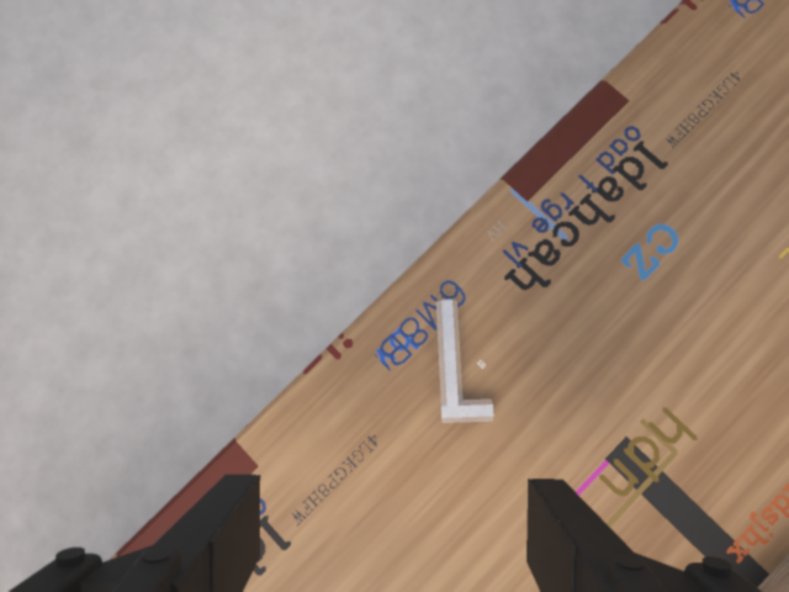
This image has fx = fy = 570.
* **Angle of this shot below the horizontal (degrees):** 80°
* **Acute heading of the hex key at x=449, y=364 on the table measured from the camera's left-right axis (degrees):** 88°
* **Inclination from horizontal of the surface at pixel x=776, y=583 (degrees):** 90°
